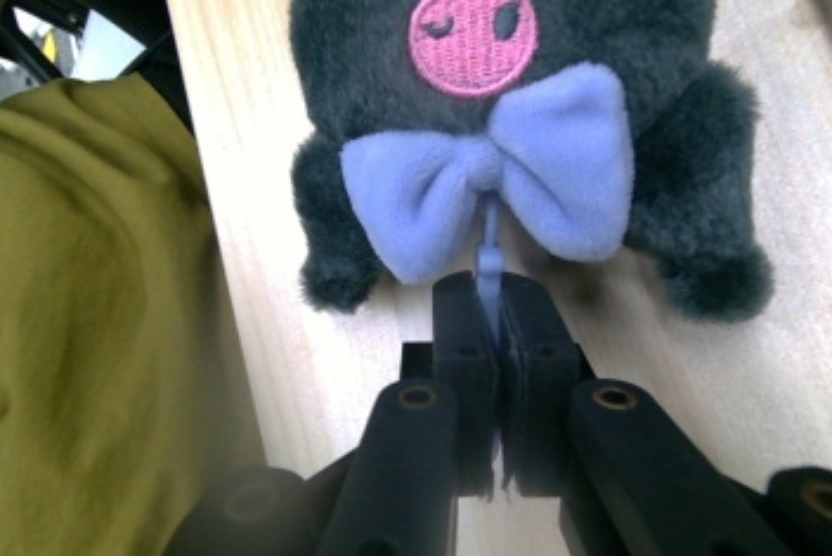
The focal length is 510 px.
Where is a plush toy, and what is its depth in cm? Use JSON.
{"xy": [587, 133], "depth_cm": 8.5}
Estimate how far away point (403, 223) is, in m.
0.099
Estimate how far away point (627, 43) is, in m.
0.084
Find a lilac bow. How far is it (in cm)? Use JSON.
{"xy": [544, 128], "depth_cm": 8.7}
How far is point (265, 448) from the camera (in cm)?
14.7
